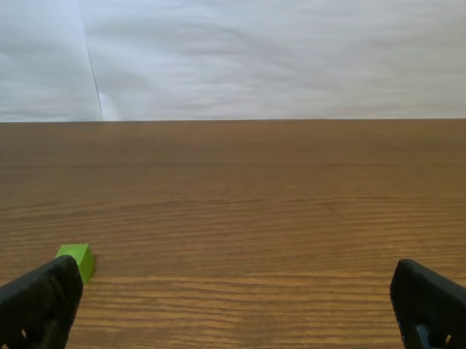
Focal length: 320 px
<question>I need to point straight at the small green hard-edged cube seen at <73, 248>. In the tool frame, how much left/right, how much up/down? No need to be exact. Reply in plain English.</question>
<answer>Shift 16 cm to the left and 13 cm down.</answer>
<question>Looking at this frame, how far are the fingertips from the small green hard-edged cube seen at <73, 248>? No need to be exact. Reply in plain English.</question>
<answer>The gap is 26 cm.</answer>
